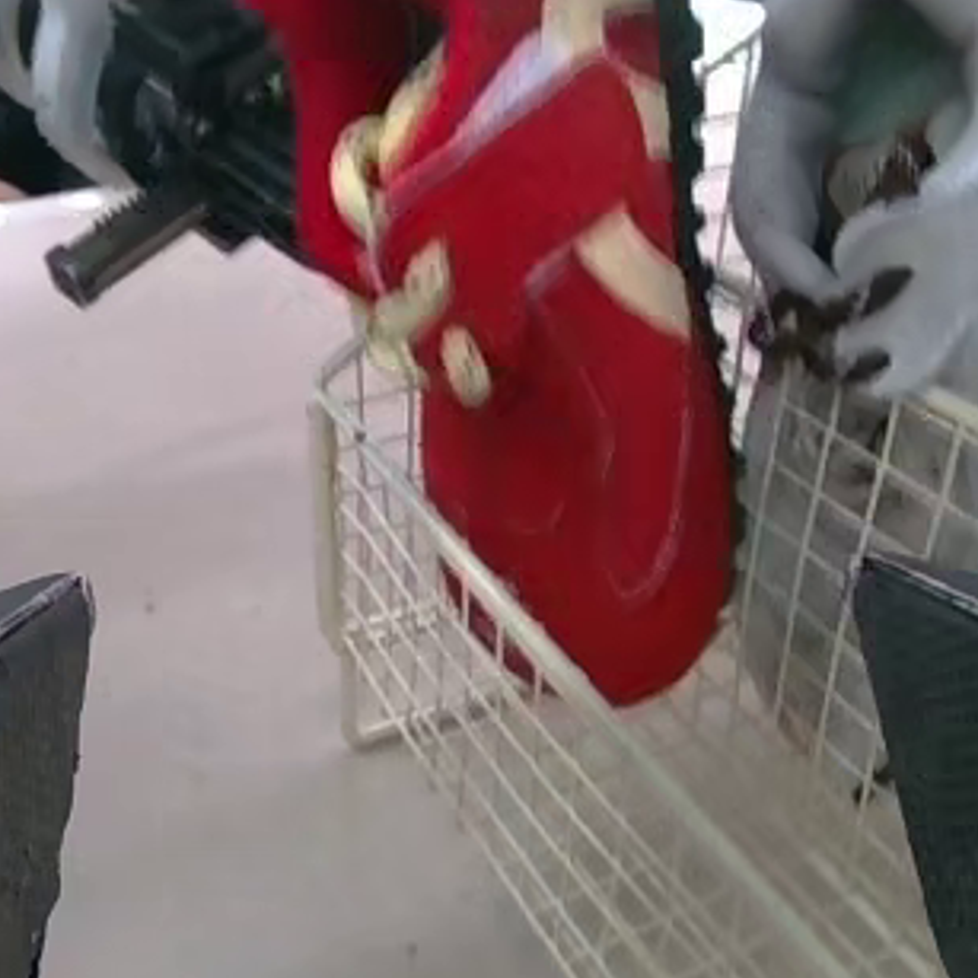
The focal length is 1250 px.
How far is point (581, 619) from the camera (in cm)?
21.4
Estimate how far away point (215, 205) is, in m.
0.28
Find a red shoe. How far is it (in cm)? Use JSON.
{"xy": [504, 211], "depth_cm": 17.6}
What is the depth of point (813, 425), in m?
0.22
